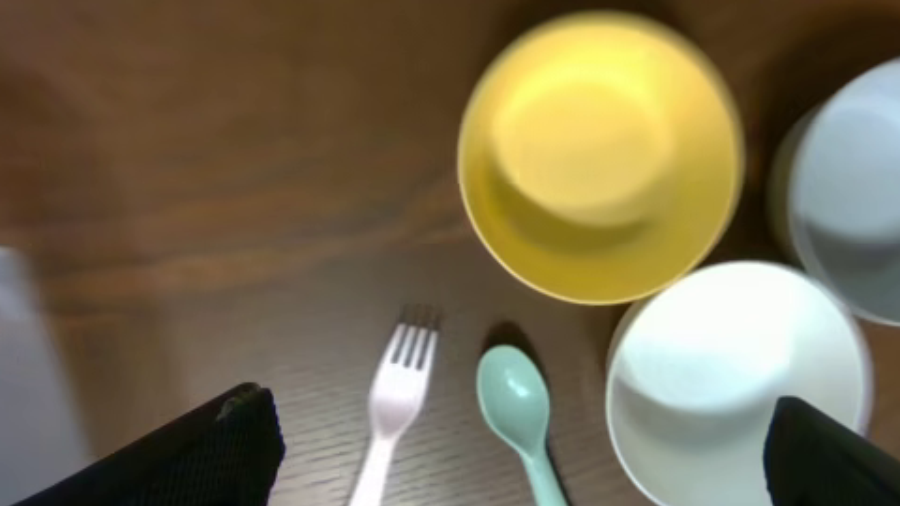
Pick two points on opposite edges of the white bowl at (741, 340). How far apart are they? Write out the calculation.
Actual span ≈ 12.2 cm
Edge pixels: (631, 478), (828, 293)
Apparent span = √((828 - 631)² + (478 - 293)²) = 270 px
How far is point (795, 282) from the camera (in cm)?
27.1
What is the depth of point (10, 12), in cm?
27.4
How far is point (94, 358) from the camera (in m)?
0.287
